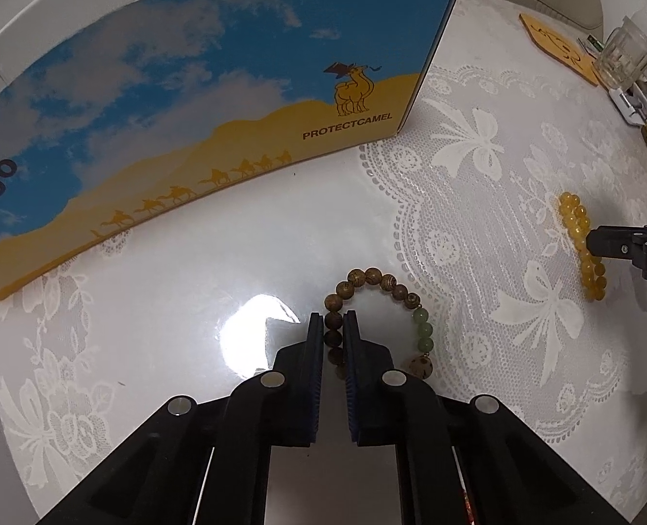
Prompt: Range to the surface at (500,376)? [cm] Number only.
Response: 13.8

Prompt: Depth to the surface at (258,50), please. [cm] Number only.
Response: 8.4

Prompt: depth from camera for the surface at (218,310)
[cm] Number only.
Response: 14.2

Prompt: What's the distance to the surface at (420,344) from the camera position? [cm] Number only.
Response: 14.1

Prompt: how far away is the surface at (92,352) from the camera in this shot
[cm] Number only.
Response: 13.0

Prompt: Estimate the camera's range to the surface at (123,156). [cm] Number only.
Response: 10.1

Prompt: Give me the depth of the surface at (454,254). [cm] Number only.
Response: 15.6

